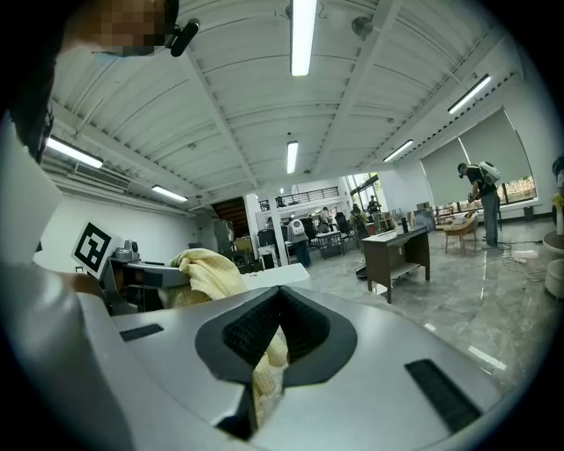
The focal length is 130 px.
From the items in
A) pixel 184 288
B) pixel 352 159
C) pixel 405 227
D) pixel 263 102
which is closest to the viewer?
pixel 184 288

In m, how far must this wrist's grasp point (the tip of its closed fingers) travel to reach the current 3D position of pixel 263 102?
2.25

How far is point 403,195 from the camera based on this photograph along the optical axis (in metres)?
3.62

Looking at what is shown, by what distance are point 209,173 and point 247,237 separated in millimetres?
2332

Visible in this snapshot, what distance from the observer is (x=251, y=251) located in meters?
4.28

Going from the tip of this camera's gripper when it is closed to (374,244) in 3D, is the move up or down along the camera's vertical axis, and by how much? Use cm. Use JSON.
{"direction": "down", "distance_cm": 19.9}

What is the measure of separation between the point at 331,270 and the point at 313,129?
295.8 centimetres

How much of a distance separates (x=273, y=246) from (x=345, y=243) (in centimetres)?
244.1

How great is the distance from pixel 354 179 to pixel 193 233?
6.77 metres

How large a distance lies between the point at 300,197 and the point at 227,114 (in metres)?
3.56

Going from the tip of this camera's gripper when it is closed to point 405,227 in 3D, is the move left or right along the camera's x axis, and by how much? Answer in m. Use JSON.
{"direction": "right", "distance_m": 1.420}

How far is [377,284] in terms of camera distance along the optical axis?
5.348ft

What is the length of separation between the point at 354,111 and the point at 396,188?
11.729 ft

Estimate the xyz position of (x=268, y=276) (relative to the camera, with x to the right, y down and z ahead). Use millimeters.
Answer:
(-183, 695, 1649)

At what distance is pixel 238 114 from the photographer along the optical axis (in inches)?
63.22

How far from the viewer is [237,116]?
1.63 metres

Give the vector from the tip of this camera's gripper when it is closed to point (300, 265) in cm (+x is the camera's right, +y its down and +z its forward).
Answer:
(26.9, 55.5, 171.5)

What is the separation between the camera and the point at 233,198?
15.424ft

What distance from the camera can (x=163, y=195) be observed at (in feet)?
10.14

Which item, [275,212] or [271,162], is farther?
[275,212]

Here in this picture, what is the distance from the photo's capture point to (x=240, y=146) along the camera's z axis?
2.34m

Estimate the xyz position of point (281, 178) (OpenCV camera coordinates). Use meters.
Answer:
(-0.028, -1.403, 4.069)

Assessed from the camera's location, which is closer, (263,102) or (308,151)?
(263,102)

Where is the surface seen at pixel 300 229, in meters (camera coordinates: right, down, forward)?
(0.443, 0.169, 3.316)

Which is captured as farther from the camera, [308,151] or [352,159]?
[352,159]

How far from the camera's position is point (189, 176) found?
2.82 meters

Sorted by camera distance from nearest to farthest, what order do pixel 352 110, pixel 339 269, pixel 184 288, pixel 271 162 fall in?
pixel 184 288
pixel 352 110
pixel 339 269
pixel 271 162
